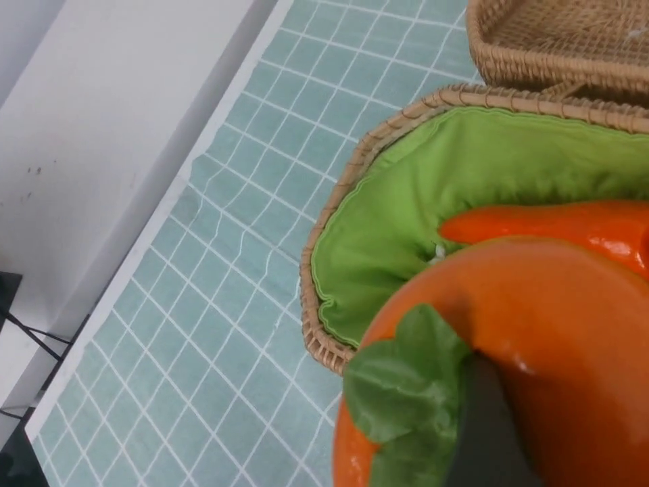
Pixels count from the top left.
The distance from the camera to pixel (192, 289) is 61.2 cm.
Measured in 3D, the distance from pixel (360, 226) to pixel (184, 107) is 47.5 cm.
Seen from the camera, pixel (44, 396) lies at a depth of 71.6 cm.
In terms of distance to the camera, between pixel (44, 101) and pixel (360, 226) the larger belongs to pixel (44, 101).
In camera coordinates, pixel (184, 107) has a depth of 76.4 cm.
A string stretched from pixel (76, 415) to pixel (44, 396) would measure 7.6 cm.
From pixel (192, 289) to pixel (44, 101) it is 61.1 cm.
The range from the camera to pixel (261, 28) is 75.8 cm.
